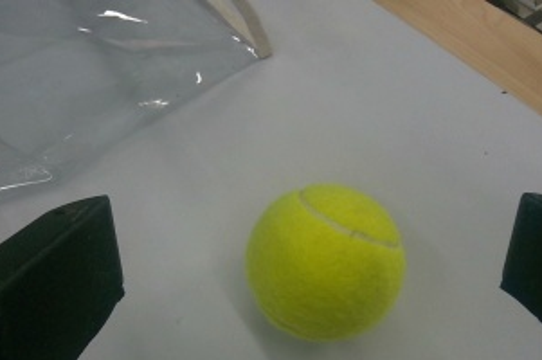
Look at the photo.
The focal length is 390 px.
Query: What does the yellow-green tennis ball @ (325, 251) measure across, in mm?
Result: Approximately 64 millimeters.
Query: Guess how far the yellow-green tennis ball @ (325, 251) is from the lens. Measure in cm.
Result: Approximately 14.4 centimeters.
